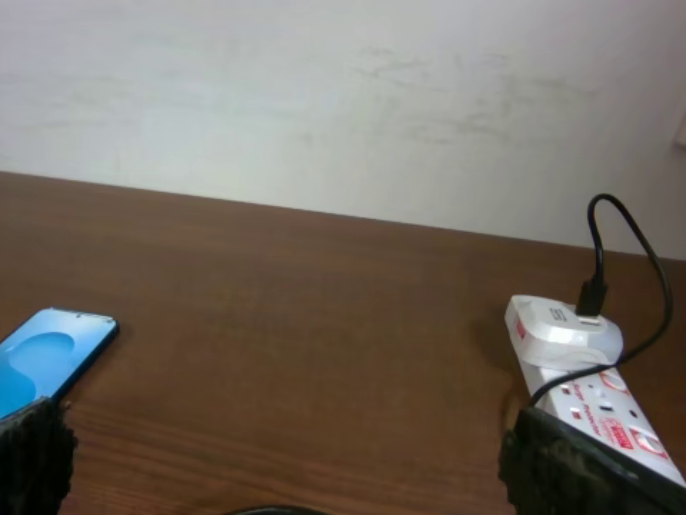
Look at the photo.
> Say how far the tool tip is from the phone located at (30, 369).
0.303 m.
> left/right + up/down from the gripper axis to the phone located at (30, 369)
0.188 m to the left and 0.139 m down.
